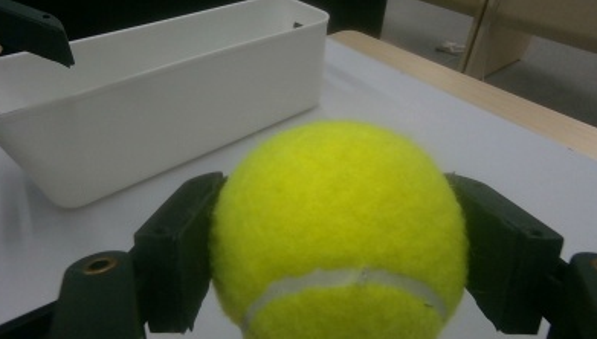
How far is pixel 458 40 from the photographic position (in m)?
2.097

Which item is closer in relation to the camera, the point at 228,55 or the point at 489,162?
the point at 228,55

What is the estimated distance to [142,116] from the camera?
249 mm

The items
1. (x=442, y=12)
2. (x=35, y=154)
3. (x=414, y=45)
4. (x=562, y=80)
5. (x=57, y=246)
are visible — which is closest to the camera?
(x=35, y=154)

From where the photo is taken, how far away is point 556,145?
0.310 metres

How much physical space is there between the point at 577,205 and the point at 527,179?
39mm

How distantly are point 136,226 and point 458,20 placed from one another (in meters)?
2.683

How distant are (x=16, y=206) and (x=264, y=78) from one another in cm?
23.1

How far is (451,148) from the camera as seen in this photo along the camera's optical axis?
1.017ft

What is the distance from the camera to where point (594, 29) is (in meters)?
1.199

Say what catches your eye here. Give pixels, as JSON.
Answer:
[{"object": "ball", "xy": [338, 232]}]

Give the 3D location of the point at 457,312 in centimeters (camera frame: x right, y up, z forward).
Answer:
(9.7, -8.7, 20.0)

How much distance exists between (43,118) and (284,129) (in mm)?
196

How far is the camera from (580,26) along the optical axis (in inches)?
48.18

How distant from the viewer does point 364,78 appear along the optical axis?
41.3 cm

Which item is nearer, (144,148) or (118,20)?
(144,148)

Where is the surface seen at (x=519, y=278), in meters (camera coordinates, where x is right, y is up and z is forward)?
(0.046, -0.023, 0.068)

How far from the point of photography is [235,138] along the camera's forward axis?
1.043 ft
